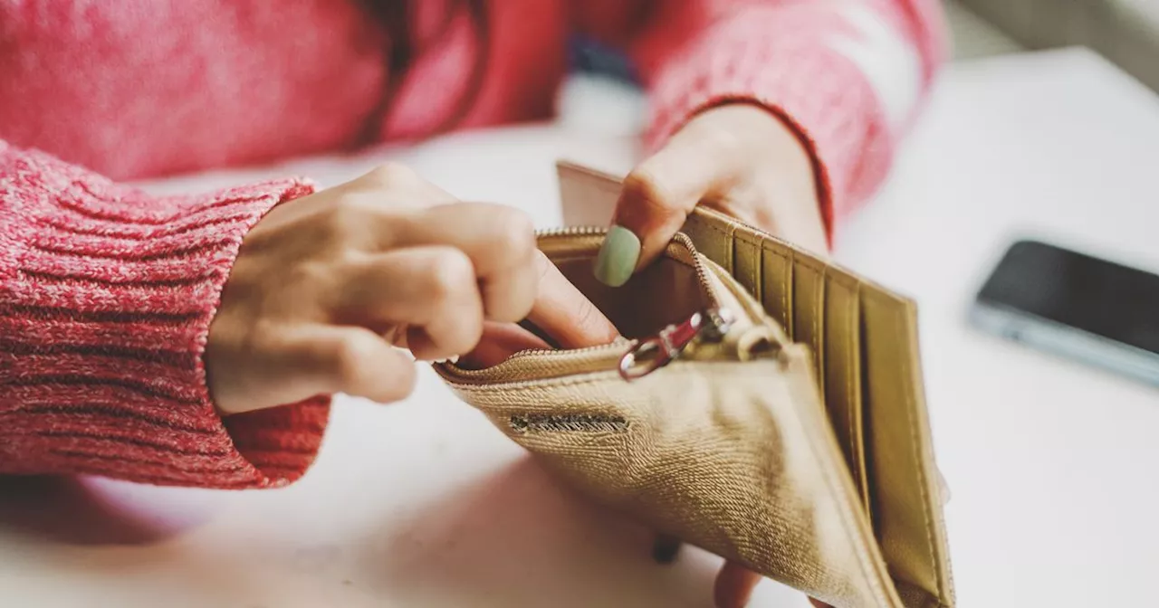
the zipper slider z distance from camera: 31 centimeters.
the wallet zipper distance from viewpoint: 31 centimeters.
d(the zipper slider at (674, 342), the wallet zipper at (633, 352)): 1 centimeter.
